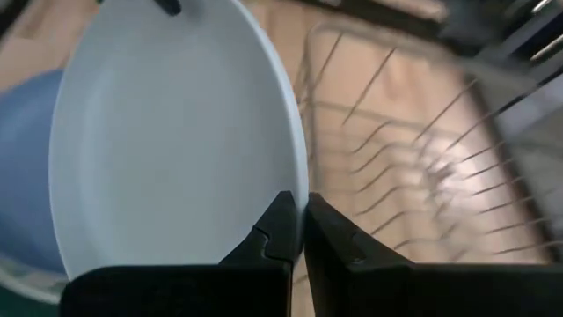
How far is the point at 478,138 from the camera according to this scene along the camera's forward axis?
1.659ft

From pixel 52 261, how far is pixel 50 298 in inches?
1.04

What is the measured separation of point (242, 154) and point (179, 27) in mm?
73

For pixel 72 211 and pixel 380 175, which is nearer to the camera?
pixel 72 211

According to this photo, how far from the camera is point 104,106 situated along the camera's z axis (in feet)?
0.588

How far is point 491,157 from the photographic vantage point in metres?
0.489

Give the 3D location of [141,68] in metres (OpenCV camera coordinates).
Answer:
(-0.081, -0.051, 0.163)

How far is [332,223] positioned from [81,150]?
0.586 ft

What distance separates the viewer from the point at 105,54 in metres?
0.169

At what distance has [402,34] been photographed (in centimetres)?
59.5

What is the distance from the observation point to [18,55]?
31.3cm

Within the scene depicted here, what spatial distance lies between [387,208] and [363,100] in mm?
181

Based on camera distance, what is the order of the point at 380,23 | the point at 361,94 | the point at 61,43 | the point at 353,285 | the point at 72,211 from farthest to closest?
the point at 380,23, the point at 361,94, the point at 61,43, the point at 72,211, the point at 353,285

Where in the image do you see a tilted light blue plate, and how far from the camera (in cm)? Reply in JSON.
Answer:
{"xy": [176, 132], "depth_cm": 15.4}

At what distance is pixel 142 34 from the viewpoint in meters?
0.157

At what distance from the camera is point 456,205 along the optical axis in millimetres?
406

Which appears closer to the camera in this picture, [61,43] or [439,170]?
[61,43]

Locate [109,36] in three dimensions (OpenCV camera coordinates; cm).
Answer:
(-9.9, -6.9, 16.4)
